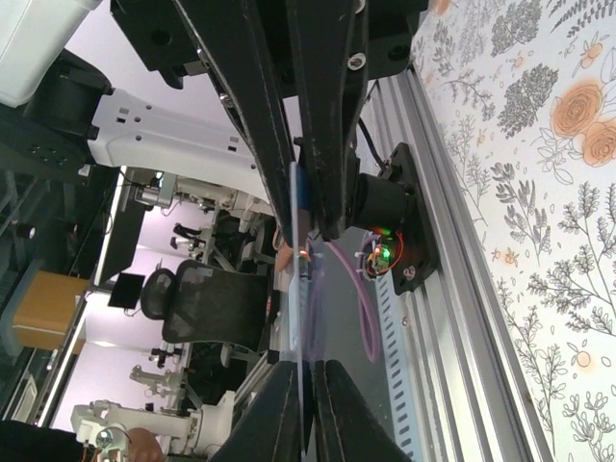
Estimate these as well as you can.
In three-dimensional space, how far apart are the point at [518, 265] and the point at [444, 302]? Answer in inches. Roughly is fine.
It comes to 3in.

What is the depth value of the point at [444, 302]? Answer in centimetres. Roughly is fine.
Close to 39cm.

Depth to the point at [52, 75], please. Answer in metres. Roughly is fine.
Looks like 0.37m.

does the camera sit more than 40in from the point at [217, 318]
yes

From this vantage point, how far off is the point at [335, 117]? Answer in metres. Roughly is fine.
Approximately 0.10m.

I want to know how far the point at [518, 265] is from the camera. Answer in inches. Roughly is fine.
12in or so.

